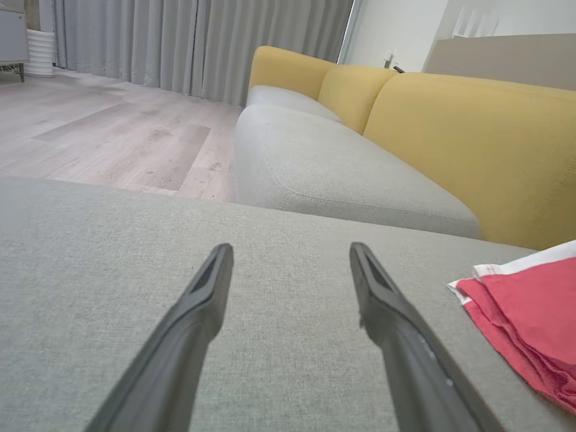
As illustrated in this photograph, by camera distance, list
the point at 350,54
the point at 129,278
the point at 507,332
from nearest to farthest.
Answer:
the point at 129,278
the point at 507,332
the point at 350,54

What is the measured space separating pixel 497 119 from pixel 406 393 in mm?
964

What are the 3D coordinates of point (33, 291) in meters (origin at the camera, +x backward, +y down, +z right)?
(-0.189, 0.051, -0.171)

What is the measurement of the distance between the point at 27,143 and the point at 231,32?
8.525 ft

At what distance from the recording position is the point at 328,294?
24.9 cm

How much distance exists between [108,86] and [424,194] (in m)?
3.179

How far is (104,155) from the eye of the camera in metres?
1.344

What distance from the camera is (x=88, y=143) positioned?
56.71 inches

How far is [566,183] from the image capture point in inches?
24.31

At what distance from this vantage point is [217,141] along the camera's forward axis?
196.0 cm

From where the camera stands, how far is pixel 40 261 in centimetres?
21.5

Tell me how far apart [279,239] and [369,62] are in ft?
8.779

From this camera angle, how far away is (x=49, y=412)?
131 millimetres

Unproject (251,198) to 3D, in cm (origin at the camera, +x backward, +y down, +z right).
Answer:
(-72.1, -4.2, -8.9)

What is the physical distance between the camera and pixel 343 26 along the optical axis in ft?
10.835

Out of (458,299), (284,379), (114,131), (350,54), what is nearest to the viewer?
(284,379)

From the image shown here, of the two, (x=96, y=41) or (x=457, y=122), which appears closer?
(x=457, y=122)

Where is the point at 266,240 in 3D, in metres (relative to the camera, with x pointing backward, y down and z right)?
(-0.309, 0.026, -0.023)

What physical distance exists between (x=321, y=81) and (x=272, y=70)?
0.462 metres

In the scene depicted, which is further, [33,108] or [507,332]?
[33,108]

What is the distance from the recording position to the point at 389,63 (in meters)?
2.169

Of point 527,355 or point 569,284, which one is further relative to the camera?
point 569,284

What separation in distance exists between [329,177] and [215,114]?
7.966 feet
